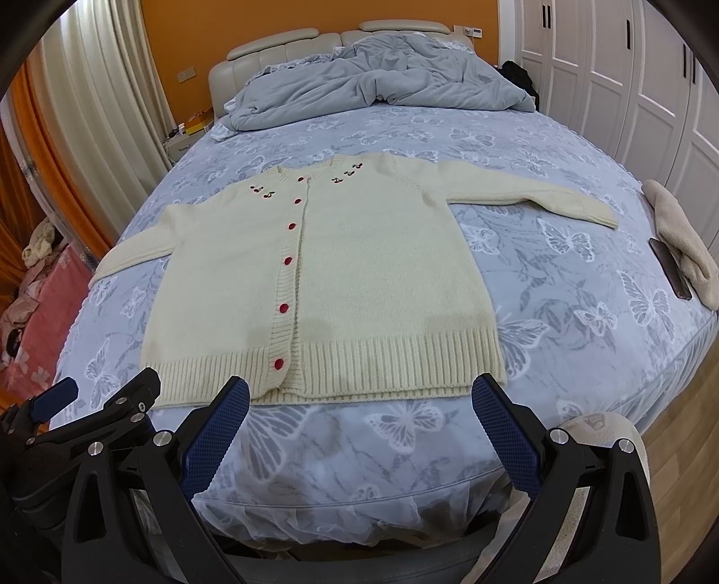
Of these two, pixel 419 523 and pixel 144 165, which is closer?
pixel 419 523

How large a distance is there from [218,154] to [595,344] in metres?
1.129

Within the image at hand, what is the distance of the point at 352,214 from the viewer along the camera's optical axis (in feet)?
1.415

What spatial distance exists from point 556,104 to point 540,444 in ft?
7.953

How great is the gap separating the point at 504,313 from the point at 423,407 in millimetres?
151

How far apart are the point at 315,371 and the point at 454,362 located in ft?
0.468

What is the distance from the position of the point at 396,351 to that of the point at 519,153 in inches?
25.84

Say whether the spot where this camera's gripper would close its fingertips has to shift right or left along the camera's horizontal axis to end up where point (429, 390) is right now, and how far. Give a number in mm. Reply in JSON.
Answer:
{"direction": "right", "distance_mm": 68}

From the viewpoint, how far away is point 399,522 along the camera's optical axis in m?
0.203

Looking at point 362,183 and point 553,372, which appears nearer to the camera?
point 553,372

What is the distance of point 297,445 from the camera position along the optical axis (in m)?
0.242

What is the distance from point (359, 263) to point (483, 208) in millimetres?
249

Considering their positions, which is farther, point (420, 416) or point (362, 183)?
point (362, 183)

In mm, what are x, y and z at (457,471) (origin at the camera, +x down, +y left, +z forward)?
(157, -90, 213)

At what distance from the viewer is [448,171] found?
0.505 m

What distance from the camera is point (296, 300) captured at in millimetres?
333

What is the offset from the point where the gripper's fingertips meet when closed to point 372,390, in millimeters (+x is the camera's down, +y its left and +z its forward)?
(50, -10, 135)

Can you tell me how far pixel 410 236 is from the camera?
1.270 ft

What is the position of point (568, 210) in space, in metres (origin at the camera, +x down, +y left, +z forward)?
(-0.179, -0.405, 0.409)

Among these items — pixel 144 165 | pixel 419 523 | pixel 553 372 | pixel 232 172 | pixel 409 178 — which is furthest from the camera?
pixel 144 165

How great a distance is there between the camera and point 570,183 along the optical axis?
1.574ft

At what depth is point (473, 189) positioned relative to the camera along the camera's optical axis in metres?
0.456

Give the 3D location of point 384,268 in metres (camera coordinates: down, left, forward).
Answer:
(-0.043, -0.031, 0.353)

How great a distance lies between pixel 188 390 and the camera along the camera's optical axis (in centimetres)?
27.5

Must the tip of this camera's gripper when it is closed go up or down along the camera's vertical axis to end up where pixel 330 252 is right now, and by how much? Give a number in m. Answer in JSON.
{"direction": "up", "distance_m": 0.106}

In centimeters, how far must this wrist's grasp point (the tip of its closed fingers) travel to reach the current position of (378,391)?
14.4

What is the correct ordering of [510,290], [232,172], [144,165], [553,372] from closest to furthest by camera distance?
[553,372] < [510,290] < [232,172] < [144,165]
